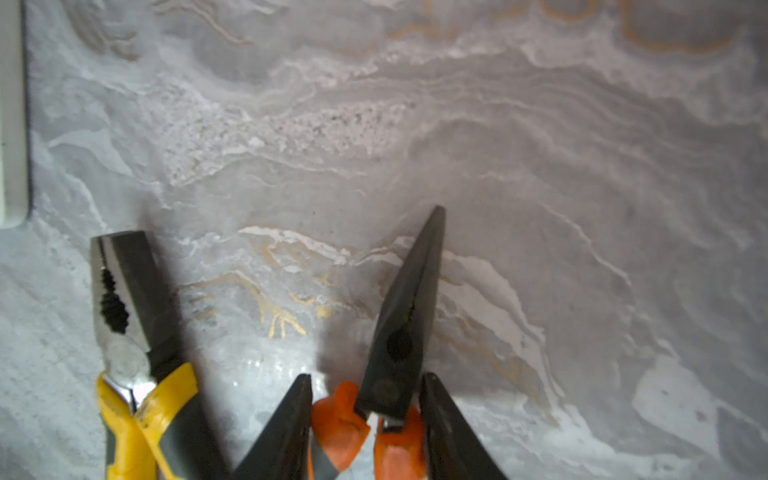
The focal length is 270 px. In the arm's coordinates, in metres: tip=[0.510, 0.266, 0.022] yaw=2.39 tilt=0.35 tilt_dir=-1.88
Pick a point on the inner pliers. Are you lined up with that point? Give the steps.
Inner pliers: at (158, 429)
Spot straight below the gripper: (371, 390)
Offset right in the picture ≈ -0.077 m
Offset up in the picture ≈ -0.016 m
Picture right, in the arm's axes = (cos(yaw), sin(yaw)) = (cos(2.39), sin(2.39)) = (-0.731, 0.683)
Picture up, in the arm's axes = (-sin(yaw), cos(yaw)) = (-0.683, -0.731)
Move = offset right * picture right + offset up * picture up = -0.077 * (-0.731, 0.683) + (-0.016) * (-0.683, -0.731) = (0.067, -0.041) m
Goal = tip + move = (0.510, 0.266) + (0.067, -0.041) = (0.577, 0.225) m
Length of the move = sqrt(0.067^2 + (-0.041)^2) = 0.079 m
Lined up (within 0.02 m)? 0.079 >= 0.02, so no
